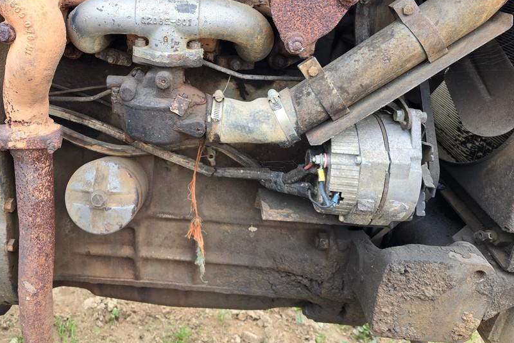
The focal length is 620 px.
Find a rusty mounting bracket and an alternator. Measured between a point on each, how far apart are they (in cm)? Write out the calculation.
Rusty mounting bracket: at (308, 2), depth: about 66.3 cm
Alternator: at (371, 171), depth: about 71.6 cm
Gap across the image: about 20.5 cm
Depth gap = 71.6 - 66.3 = 5.3 cm
Distance = sqrt(gap across the image^2 + depth gap^2) = sqrt(20.5^2 + 5.3^2) = 21.2 cm
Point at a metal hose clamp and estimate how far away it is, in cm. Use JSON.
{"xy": [282, 116], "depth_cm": 71.9}
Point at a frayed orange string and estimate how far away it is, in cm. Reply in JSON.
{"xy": [192, 207], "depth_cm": 88.1}
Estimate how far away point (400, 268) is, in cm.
74.4
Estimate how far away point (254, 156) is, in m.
0.877
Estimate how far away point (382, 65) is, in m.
0.703
